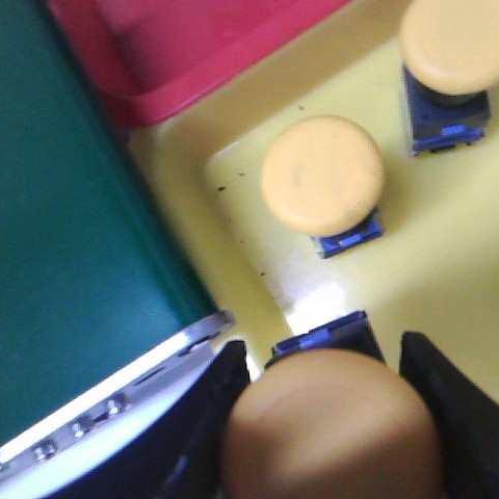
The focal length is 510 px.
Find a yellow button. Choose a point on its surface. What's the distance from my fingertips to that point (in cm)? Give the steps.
Where the fingertips would meet: pixel (333, 378), depth ≈ 11.7 cm
Yellow button: pixel (321, 176), depth ≈ 15.6 cm
Forward = object depth − fingertip depth = 15.6 − 11.7 = 3.9 cm
Right of the fingertips ≈ -0.3 cm
Down from the fingertips ≈ -5.1 cm
Straight-line distance = √(forward² + right² + down²) = √(3.9² + (-0.3)² + (-5.1)²) = 6.4 cm
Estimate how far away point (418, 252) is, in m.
0.224
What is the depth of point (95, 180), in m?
0.176
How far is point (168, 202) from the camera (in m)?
0.209
